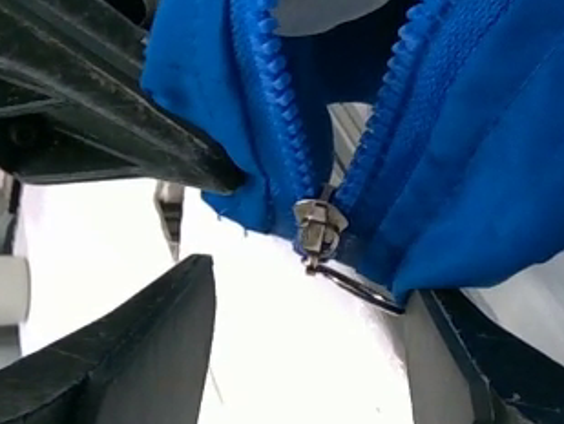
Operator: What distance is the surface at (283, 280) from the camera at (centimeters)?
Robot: 31.0
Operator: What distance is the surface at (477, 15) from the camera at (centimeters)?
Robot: 10.0
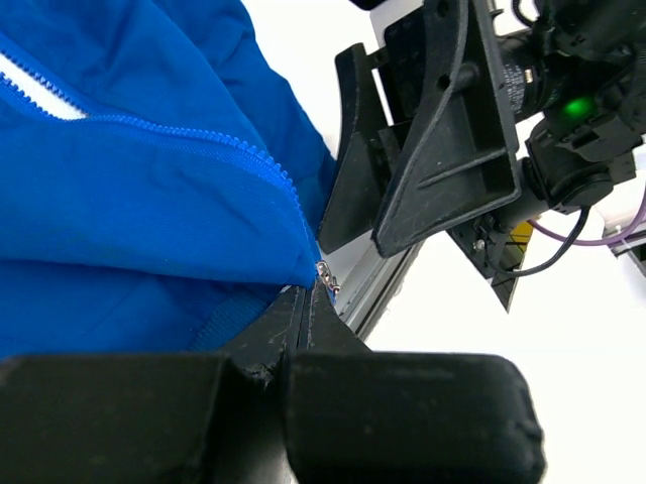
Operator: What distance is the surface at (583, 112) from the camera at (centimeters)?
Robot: 26.3
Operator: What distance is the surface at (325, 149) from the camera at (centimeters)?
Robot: 29.0
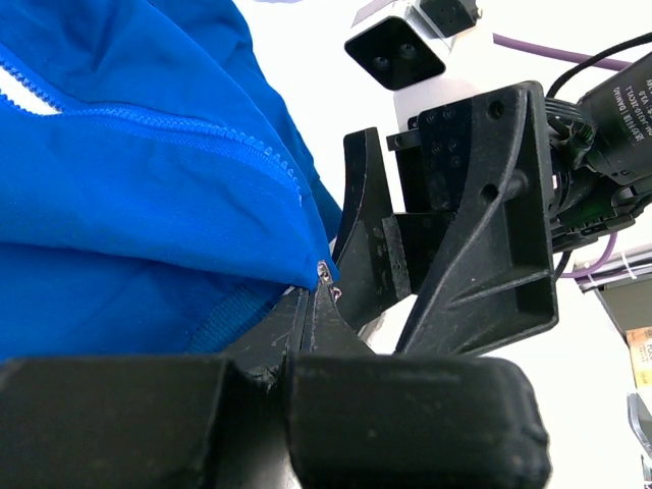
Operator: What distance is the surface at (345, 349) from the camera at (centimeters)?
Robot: 8.5
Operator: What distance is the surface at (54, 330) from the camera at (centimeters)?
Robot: 15.8
